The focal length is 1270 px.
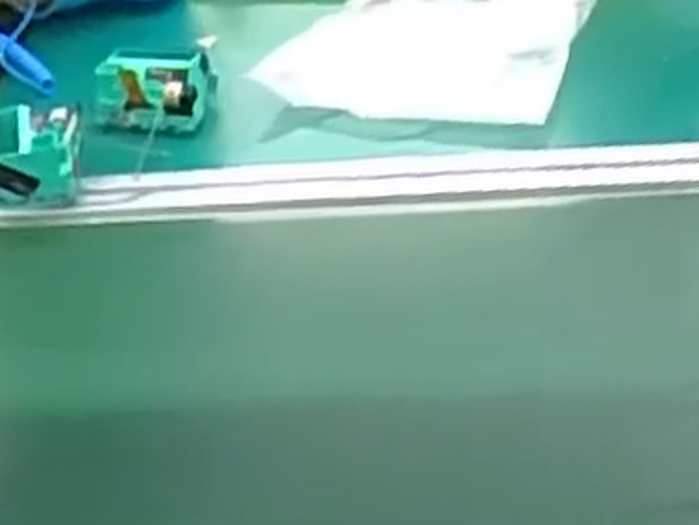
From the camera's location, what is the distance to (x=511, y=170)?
80.8 centimetres

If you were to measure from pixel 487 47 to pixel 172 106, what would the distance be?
22.9 cm

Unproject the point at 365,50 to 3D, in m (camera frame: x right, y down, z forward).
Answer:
(0.010, -0.148, 0.903)

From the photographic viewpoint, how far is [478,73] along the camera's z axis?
87.3 cm

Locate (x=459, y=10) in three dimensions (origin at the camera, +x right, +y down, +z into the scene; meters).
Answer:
(0.080, -0.186, 0.964)

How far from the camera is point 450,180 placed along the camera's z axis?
809 millimetres

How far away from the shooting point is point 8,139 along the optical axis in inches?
30.19

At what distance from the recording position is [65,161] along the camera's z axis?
76.1 cm

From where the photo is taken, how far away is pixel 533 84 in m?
0.86

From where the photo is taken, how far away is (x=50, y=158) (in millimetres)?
754

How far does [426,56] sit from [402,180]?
0.13m

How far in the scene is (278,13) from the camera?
115.8cm

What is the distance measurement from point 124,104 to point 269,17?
0.35m

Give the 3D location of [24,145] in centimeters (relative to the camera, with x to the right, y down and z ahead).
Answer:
(-19.4, -7.0, 75.0)

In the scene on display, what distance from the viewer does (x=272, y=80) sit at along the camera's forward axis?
2.773ft

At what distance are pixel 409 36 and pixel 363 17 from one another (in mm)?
49
